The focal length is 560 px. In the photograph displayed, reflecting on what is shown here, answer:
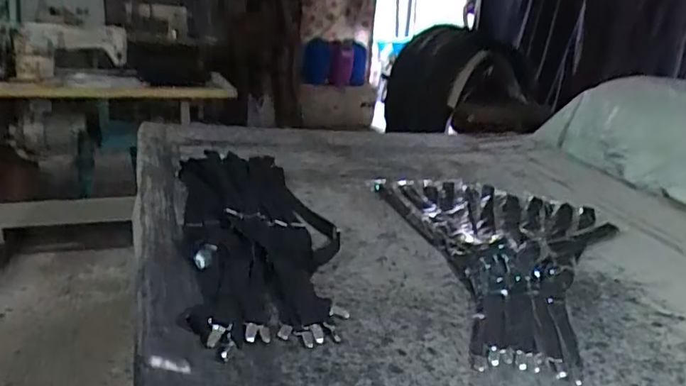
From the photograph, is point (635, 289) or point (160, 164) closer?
point (635, 289)

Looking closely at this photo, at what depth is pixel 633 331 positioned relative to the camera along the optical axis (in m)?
0.825

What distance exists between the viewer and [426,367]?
2.295ft

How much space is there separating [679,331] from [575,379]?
25.2 centimetres

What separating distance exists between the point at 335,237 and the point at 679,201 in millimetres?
908

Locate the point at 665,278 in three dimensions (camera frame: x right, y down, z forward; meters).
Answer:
(0.580, 0.154, 1.002)

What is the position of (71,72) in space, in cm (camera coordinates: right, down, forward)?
(-95.3, -42.5, 195.0)

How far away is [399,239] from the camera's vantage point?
3.468 ft

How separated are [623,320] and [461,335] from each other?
273 millimetres

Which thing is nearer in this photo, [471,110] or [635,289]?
[635,289]

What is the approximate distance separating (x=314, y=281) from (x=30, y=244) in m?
1.893

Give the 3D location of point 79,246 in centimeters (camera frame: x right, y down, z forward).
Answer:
(-112.9, 23.0, 238.6)

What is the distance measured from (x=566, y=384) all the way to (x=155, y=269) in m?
0.598

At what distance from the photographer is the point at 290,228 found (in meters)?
0.977

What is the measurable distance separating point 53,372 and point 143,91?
0.998 metres

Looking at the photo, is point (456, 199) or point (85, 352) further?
point (85, 352)

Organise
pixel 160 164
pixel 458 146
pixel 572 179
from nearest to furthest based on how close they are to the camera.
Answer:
pixel 160 164 → pixel 572 179 → pixel 458 146

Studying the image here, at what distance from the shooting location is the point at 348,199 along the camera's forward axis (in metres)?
1.215

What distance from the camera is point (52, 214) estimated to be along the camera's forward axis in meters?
2.249

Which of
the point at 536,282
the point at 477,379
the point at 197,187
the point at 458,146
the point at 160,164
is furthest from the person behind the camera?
the point at 458,146

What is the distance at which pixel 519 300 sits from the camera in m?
0.821

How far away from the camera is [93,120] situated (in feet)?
6.508

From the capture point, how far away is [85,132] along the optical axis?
1932 mm
